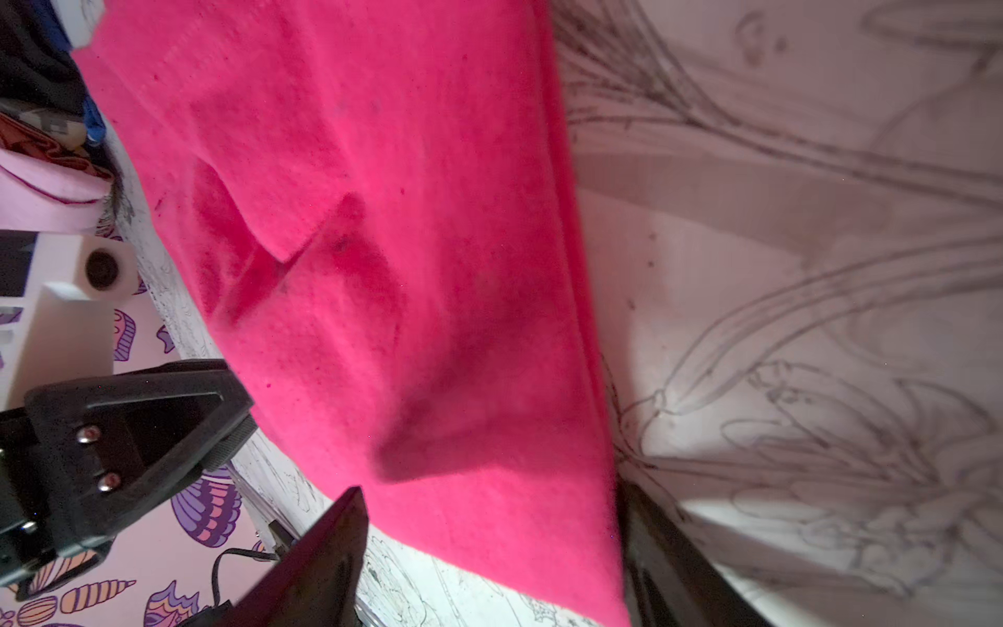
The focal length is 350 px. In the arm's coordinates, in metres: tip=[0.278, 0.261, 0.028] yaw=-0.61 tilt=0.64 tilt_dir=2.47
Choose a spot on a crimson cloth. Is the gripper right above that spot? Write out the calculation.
Crimson cloth: pixel (346, 138)
Spot straight below the gripper: (511, 489)
Error right in the image ≈ -0.045 m
Error up in the image ≈ 0.084 m
Image right, in the arm's axes = (cos(yaw), sin(yaw)) = (cos(-0.61), sin(-0.61)) = (0.820, -0.573)
Image up, in the arm's axes = (-sin(yaw), cos(yaw)) = (0.573, 0.820)
Move = error right × image right + error up × image up = -0.045 × (0.820, -0.573) + 0.084 × (0.573, 0.820) = (0.011, 0.095) m
New position = tip + move = (0.278, 0.261) + (0.011, 0.095) = (0.289, 0.356) m
Distance to move = √(0.011² + 0.095²) = 0.096 m
Lined up (within 0.02 m)? 0.096 ≥ 0.02, so no
